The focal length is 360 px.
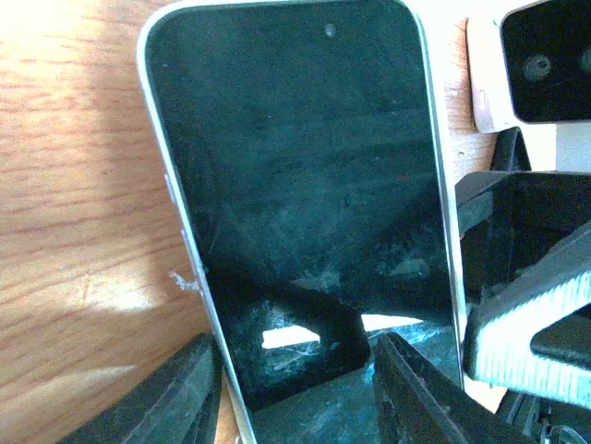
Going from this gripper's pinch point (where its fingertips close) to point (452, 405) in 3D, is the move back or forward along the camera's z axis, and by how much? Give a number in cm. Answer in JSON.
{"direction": "back", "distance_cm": 3.8}

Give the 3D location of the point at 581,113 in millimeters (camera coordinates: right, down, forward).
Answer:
(102, -39, 126)

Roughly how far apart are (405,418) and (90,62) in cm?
9.5

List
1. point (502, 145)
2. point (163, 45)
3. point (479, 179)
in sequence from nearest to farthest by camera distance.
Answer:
point (163, 45) < point (479, 179) < point (502, 145)

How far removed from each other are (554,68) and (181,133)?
5.14 inches

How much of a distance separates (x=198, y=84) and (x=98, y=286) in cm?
4.8

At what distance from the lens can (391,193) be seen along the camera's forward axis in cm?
9.4

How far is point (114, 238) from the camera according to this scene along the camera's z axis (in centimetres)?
7.9

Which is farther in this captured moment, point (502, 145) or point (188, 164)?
point (502, 145)

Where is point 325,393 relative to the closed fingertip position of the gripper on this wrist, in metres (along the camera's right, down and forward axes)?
(0.008, 0.013, 0.005)

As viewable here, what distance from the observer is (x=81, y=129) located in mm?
73

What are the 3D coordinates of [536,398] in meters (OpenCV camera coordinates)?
(0.251, 0.180, 0.367)

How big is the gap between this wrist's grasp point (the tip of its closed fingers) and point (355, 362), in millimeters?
18

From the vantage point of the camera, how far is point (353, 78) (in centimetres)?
8.5

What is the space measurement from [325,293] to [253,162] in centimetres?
3.8

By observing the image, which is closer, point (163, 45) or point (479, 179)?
point (163, 45)

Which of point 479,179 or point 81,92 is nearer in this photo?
point 81,92

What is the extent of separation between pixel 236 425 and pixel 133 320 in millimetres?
48

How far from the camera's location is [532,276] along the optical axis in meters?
0.083

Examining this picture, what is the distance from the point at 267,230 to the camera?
0.283 ft

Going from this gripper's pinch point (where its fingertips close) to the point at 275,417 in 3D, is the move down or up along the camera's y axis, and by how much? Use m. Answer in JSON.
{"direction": "down", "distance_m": 0.018}

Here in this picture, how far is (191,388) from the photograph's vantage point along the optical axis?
72mm

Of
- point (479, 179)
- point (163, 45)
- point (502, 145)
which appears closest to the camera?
point (163, 45)

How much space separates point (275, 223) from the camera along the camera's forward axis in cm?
8.7

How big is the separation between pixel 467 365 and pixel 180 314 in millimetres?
69

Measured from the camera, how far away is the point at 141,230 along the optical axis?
0.083m

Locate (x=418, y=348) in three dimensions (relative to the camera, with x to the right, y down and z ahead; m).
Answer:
(0.037, 0.037, 0.106)
